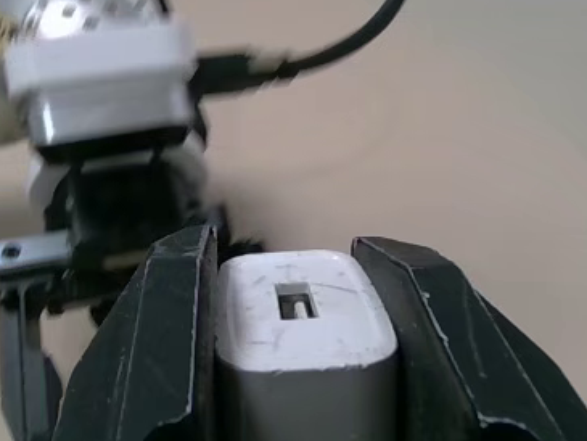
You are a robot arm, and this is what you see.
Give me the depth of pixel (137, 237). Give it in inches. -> Approximately 7.4 inches
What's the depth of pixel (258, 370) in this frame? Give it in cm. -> Approximately 7.1 centimeters
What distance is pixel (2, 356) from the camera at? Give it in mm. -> Approximately 176 millimeters
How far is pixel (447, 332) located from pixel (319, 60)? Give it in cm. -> Approximately 14.2 centimeters
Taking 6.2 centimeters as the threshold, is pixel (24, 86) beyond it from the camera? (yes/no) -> Yes
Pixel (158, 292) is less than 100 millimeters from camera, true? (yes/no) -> Yes
